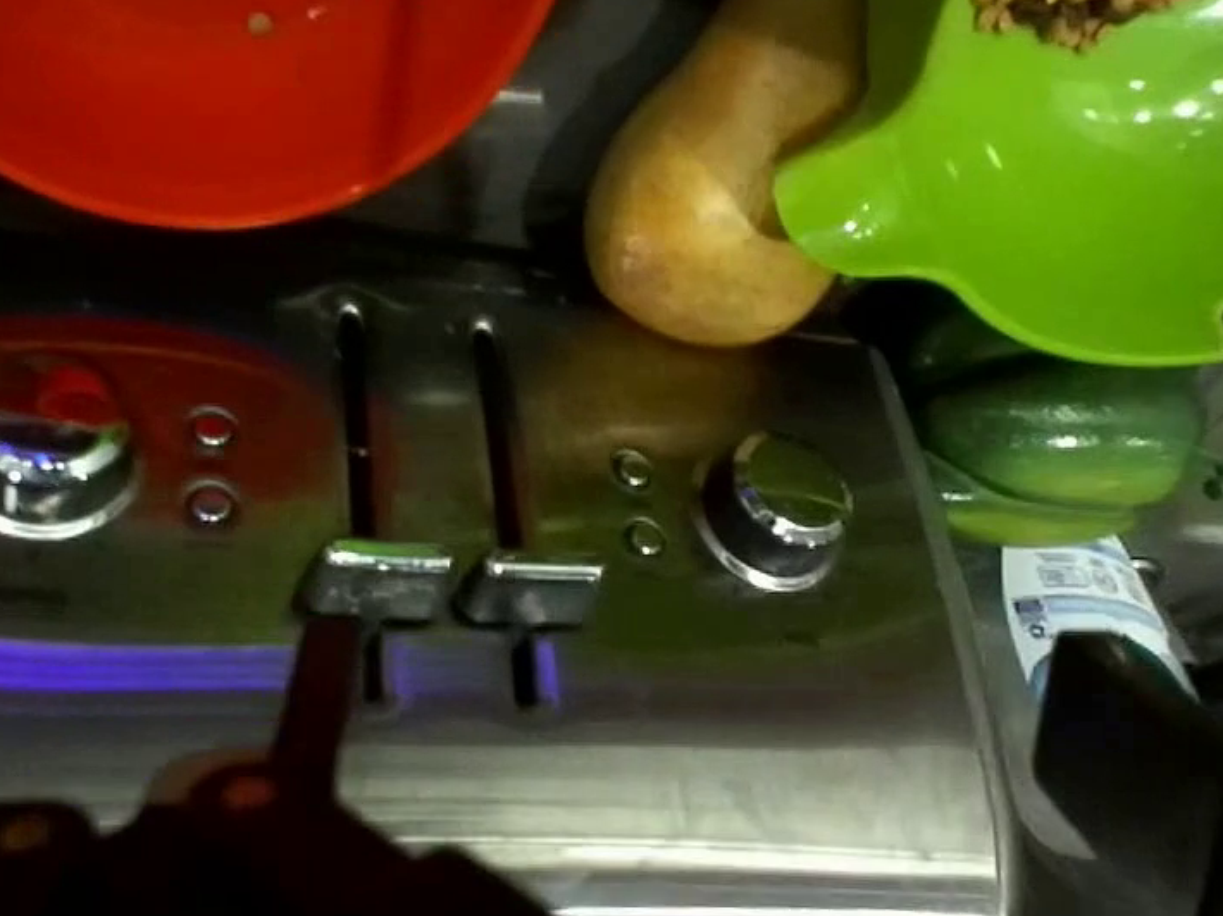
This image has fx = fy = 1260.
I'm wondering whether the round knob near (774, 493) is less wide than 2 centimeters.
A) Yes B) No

B) No

